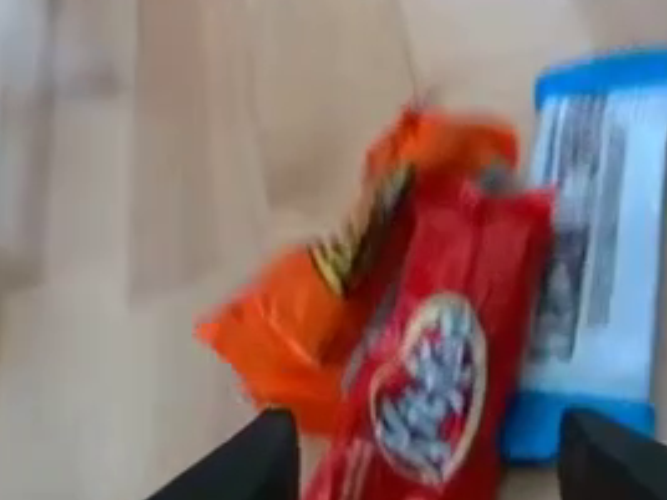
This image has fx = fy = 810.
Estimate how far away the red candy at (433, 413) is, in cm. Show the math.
Physical size ~ 2.7 cm
Edges: (354, 385), (495, 436)
Apparent size = sqrt((495 - 354)**2 + (436 - 385)**2) = 150 px
Distance = focal length * physical size / apparent size = 810 * 2.7 / 150 = 14.6 cm
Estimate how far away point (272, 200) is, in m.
0.21
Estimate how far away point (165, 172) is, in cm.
23.6
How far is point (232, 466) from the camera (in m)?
0.09
